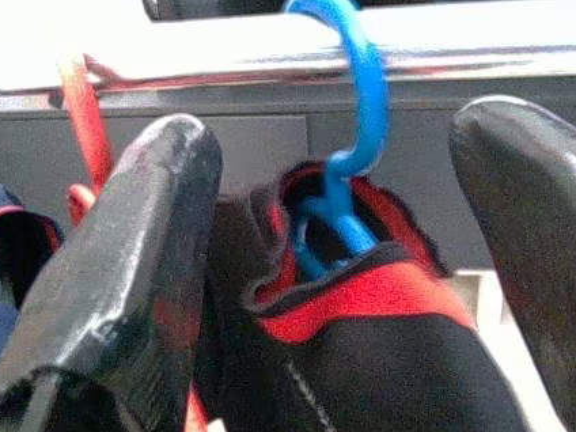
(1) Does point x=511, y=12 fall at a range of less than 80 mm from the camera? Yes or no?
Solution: no
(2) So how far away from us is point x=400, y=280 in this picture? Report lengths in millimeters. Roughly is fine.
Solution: 127
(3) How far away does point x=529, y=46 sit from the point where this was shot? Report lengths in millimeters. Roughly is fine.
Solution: 175
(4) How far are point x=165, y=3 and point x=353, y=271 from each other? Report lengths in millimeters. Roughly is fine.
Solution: 1005
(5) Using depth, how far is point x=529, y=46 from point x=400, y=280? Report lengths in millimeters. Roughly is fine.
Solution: 100
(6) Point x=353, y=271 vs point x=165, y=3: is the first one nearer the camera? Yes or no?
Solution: yes
